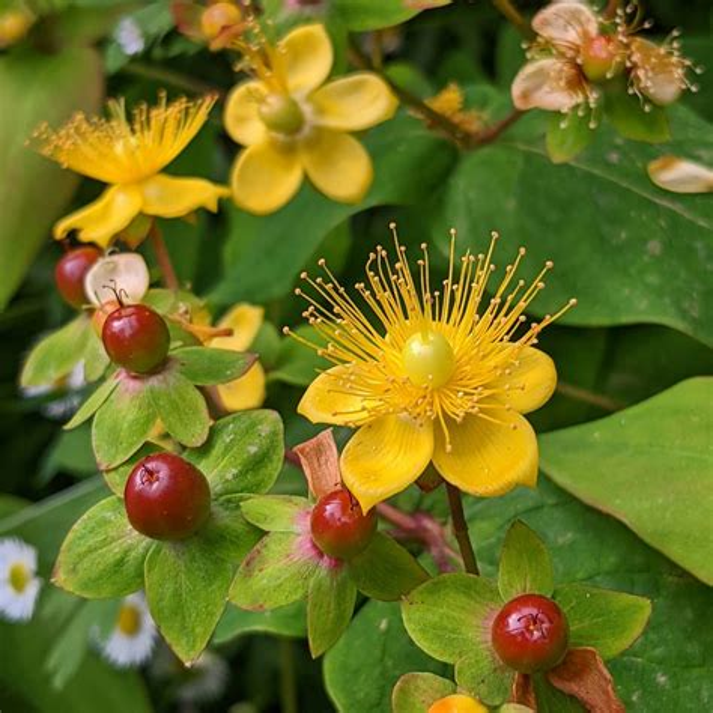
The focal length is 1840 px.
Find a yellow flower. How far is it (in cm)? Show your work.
Location: (432, 376)
Endpoints: (324, 265), (528, 485)
Size in the image = √((528 - 324)² + (485 - 265)²) = 300 px
Real size ≈ 3.1 cm
Distance = focal length · real size / size in the image = 1840 · 3.1 / 300 = 19.0 cm
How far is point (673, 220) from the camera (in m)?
0.227
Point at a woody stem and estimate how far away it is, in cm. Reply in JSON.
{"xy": [462, 530], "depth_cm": 18.8}
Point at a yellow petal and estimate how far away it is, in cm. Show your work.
Location: (488, 453)
Endpoints: (433, 459), (536, 449)
Size in the image = √((536 - 433)² + (459 - 449)²) = 103 px
Real size ≈ 1.0 cm
Distance = focal length · real size / size in the image = 1840 · 1.0 / 103 = 17.9 cm
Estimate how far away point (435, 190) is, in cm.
24.9
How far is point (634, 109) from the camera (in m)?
0.215
